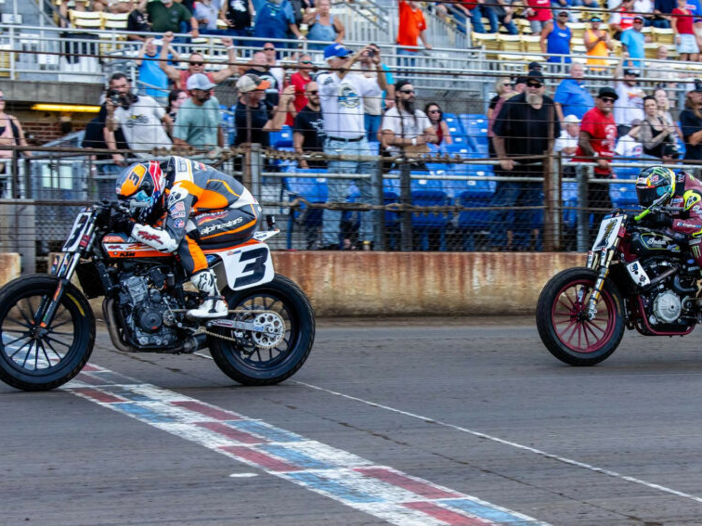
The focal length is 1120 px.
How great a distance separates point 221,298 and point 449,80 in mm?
7830

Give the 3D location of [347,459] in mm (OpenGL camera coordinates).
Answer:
(-17, -1033, -5902)

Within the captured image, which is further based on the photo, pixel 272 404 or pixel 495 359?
pixel 495 359

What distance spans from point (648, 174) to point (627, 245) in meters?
0.65

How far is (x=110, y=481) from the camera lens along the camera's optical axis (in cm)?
544

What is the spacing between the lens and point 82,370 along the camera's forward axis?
861 cm

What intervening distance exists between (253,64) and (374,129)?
153 cm

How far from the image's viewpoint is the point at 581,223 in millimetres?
13049

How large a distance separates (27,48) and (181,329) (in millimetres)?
9621

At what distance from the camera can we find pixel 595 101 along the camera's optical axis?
13.9 meters

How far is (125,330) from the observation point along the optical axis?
25.0ft

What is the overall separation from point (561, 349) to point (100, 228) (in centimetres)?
378

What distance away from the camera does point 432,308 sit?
1266 centimetres

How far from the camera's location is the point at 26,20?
1711 centimetres

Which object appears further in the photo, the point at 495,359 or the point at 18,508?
the point at 495,359

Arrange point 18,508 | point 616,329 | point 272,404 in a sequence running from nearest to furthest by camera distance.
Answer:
1. point 18,508
2. point 272,404
3. point 616,329

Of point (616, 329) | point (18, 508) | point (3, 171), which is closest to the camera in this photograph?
point (18, 508)

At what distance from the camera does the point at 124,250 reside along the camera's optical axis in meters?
7.58

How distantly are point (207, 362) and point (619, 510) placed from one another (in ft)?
15.6

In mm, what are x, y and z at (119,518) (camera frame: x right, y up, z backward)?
(-993, -1095, -4857)

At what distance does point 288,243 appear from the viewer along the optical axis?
12.3 metres

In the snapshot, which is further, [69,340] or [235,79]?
[235,79]

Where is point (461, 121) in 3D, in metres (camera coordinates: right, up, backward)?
(1.32, 1.69, -13.31)
